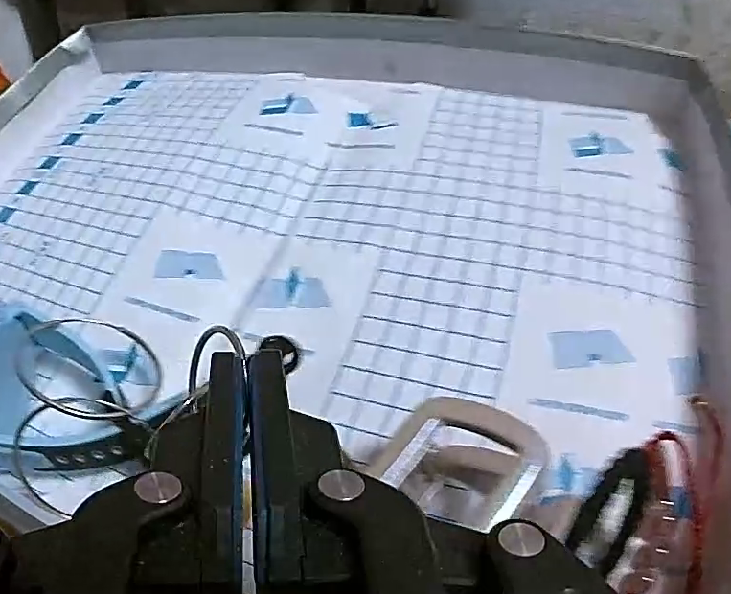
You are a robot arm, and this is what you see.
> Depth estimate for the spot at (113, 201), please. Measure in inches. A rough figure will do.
9 in
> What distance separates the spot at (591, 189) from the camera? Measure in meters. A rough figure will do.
0.22 m
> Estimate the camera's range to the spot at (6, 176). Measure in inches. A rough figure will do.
10 in
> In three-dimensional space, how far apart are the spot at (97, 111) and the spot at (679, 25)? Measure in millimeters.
1910 mm
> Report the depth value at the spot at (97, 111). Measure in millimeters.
288 mm
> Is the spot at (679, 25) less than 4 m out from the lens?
Yes
